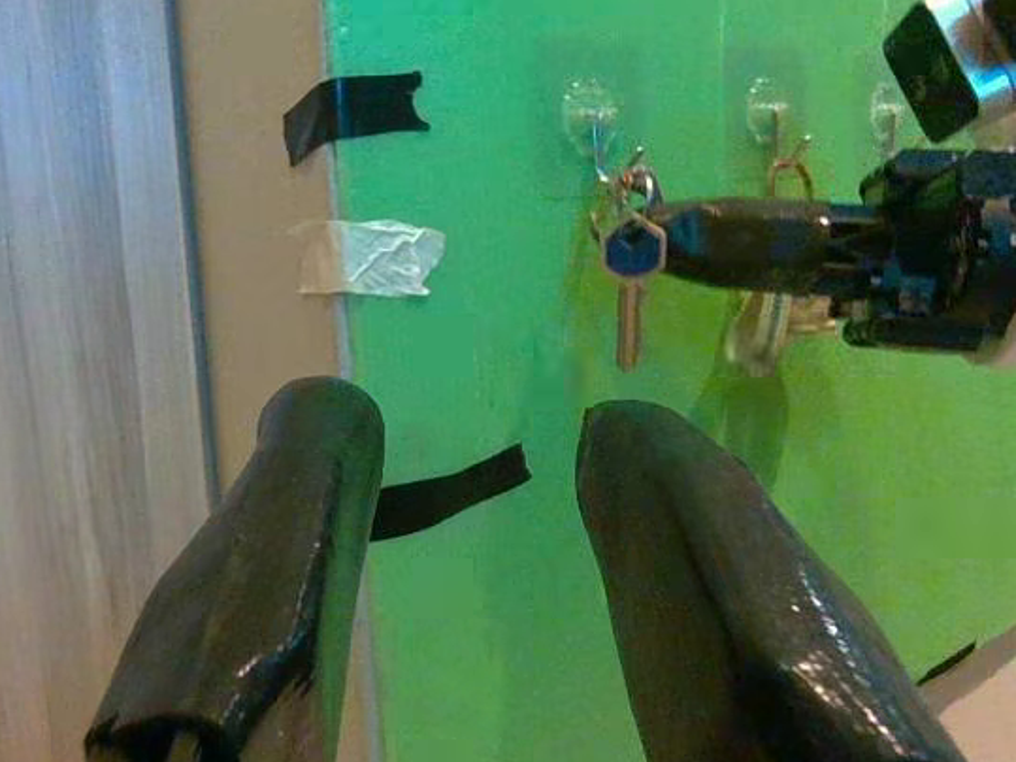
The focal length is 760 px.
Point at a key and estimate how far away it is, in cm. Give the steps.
Pixel: (636, 248)
Edges: (635, 214), (635, 364)
Size in the image = 364 − 214 = 150 px
Actual size ≈ 4.8 cm
Depth = focal length × actual size / size in the image = 760 × 4.8 / 150 = 24.3 cm
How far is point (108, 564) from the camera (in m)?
0.330
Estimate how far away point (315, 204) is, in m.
0.210
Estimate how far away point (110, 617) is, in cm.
33.3
